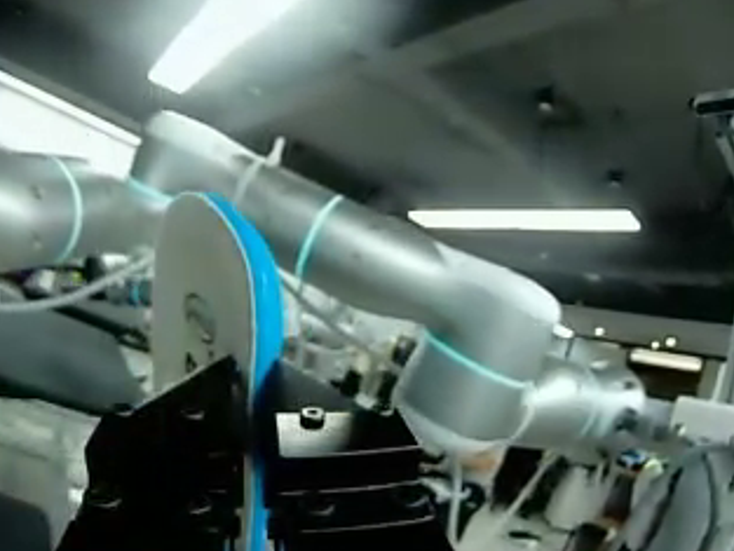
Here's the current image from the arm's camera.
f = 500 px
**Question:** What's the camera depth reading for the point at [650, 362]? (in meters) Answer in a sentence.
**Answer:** The z-distance from the camera to the point at [650, 362] is 5.12m.

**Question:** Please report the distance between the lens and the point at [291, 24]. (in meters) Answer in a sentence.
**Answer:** In this image, the depth of the point at [291, 24] is roughly 2.93m.

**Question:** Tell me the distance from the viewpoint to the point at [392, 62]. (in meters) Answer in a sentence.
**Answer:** The point at [392, 62] lies at roughly 2.87m from the camera.

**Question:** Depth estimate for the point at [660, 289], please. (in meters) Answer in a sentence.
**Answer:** The point at [660, 289] sits 5.12m from the camera.

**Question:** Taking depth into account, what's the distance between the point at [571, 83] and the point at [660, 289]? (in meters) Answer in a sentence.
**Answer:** The actual distance between the point at [571, 83] and the point at [660, 289] is close to 3.46m.

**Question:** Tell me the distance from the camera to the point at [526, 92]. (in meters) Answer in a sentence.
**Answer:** The camera is separated from the point at [526, 92] by 3.03m.

